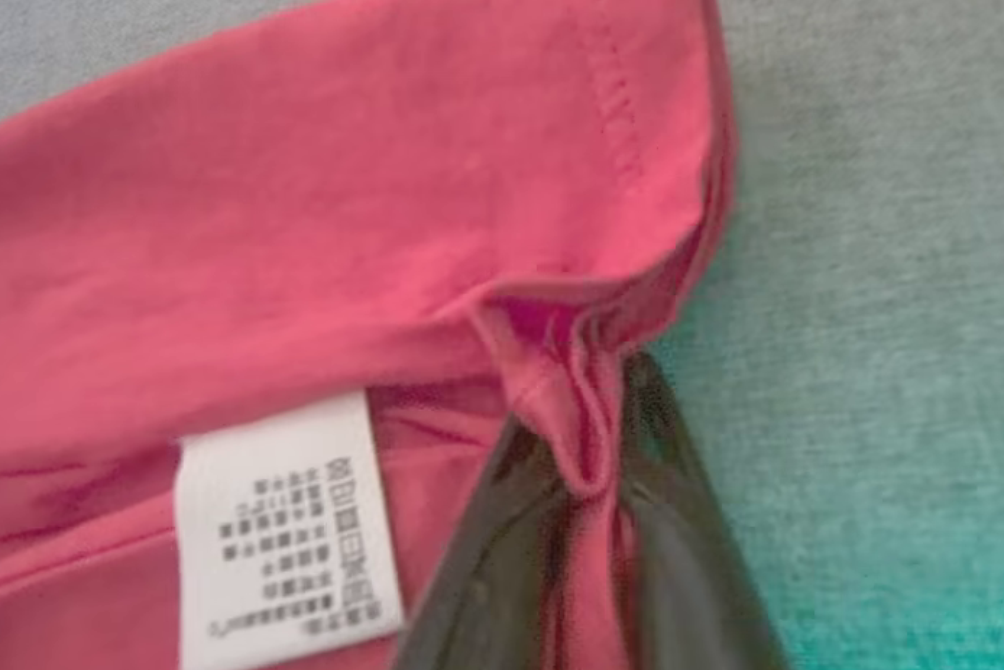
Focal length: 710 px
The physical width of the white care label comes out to 2.8 cm.
